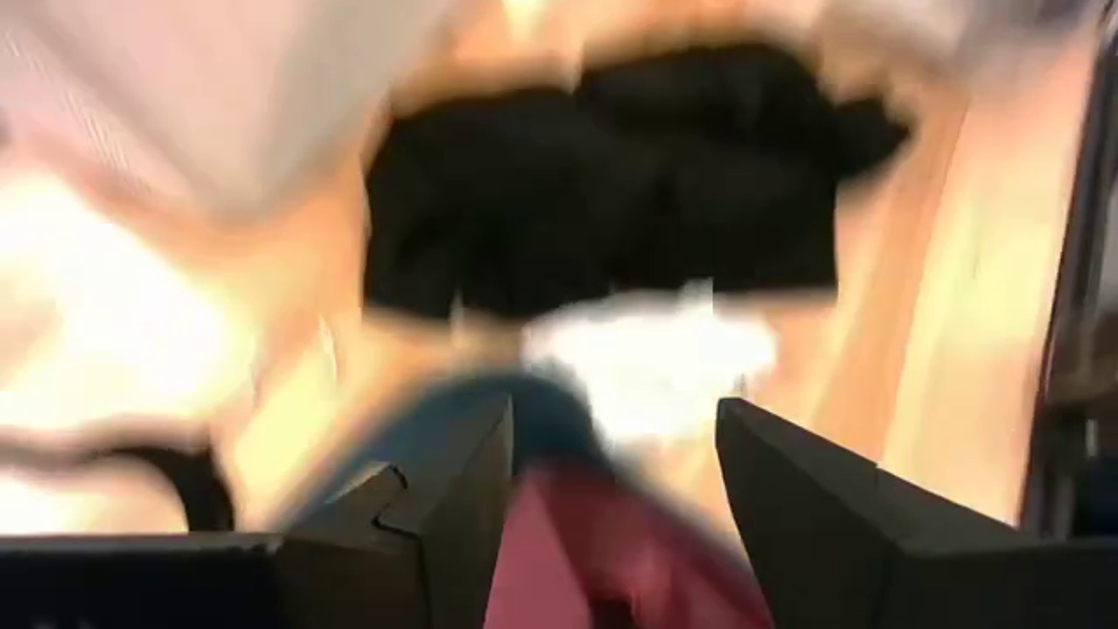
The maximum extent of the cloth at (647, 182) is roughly 36 cm.
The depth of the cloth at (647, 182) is 32 cm.
